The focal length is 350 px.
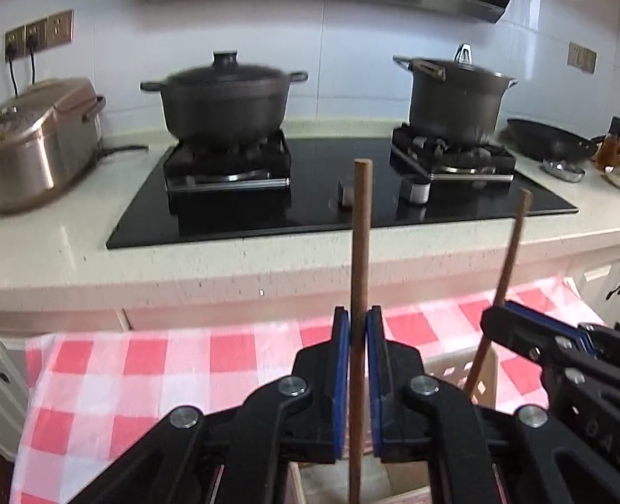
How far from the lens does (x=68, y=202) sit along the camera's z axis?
52.8 centimetres

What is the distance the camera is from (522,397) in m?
0.318

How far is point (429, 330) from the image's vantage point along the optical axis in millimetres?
424

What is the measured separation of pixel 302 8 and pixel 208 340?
0.766 metres

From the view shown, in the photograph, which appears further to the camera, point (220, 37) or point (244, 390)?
point (220, 37)

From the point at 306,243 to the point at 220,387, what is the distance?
19.8 cm

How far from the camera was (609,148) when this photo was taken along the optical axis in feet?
2.450

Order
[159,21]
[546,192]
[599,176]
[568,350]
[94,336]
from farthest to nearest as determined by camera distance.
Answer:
[599,176] → [159,21] → [546,192] → [94,336] → [568,350]

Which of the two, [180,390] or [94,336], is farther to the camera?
[94,336]

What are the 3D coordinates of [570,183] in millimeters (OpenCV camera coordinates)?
(625, -162, 662)

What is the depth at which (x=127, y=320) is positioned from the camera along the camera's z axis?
15.99 inches

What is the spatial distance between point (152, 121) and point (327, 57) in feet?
1.571

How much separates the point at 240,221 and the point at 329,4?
63.3 centimetres

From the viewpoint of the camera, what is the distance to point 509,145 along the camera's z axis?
895 mm

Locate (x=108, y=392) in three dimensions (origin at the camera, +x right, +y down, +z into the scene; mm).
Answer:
(-237, 162, 332)

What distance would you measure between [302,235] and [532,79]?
1.015 m

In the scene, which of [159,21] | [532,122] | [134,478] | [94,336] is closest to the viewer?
[134,478]

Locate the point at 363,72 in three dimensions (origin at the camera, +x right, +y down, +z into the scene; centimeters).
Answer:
(12.9, -46.8, 82.5)

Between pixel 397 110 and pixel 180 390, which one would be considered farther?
pixel 397 110

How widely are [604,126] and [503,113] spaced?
1.977 ft

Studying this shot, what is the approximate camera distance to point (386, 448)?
0.214 ft

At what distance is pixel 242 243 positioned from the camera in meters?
0.423

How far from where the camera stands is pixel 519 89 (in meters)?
0.897
